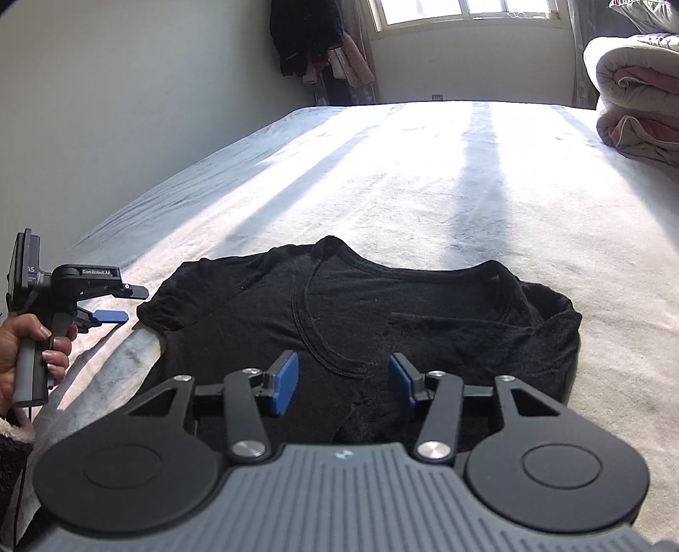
Q: I want to know how far the pale bedspread at [382, 182] is from the black T-shirt at [424, 314].
A: Approx. 31.9 centimeters
Q: I want to know how far the spot at pixel [342, 96] is from the spot at pixel [203, 124].
A: Approx. 112.8 centimeters
Q: I want to know how far the spot at pixel [156, 113] is from the spot at pixel [472, 172].
A: Approx. 182.9 centimeters
Q: I want to know how far the spot at pixel [420, 504] is from the spot at pixel [466, 175].
A: Approx. 50.9 centimeters
Q: Need depth of the pale bedspread at [382, 182] from the camera.
A: Approx. 51.2 centimeters
Q: Is the spot at pixel [203, 124] or is the black T-shirt at [424, 314] the farther one from the camera?
A: The spot at pixel [203, 124]
Q: I'd like the distance from the camera to the spot at pixel [420, 504].
A: Approx. 4.5 centimeters
Q: From where this photo was taken, how far away is the spot at pixel [482, 462]?
A: Approx. 5.4 centimeters
